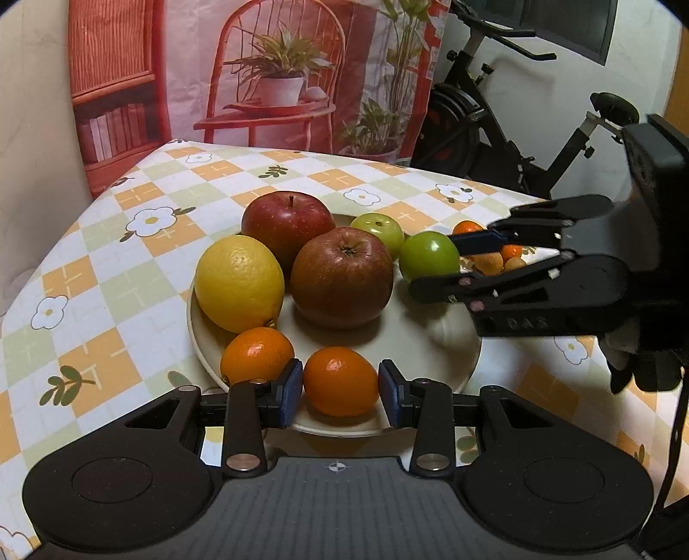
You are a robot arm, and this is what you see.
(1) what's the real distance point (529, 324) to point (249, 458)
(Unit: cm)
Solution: approx 13.5 cm
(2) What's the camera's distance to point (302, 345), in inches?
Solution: 8.0 in or so.
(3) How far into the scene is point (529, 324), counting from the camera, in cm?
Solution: Maybe 13.5 cm.
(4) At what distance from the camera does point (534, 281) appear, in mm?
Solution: Somewhere near 152 mm.
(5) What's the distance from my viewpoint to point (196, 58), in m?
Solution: Its depth is about 0.525 m.
